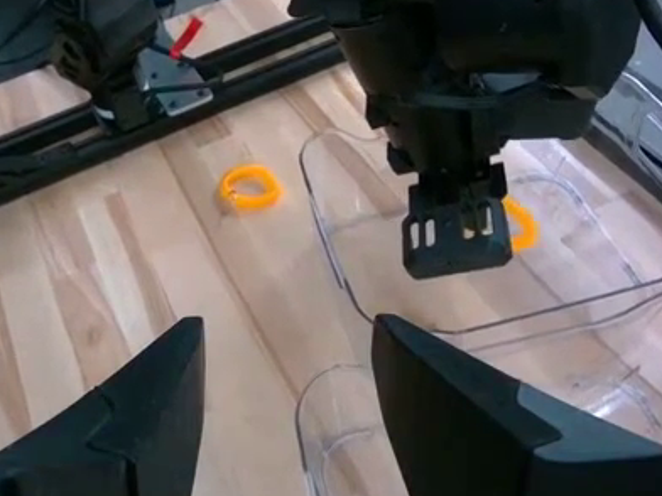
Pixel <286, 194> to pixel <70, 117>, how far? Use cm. 24.6 cm
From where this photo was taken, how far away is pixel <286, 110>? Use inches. 22.4 in
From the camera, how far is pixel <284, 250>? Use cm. 47.3 cm
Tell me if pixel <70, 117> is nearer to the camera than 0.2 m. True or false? false
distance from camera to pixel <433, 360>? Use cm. 9.0 cm
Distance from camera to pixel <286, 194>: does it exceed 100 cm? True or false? false
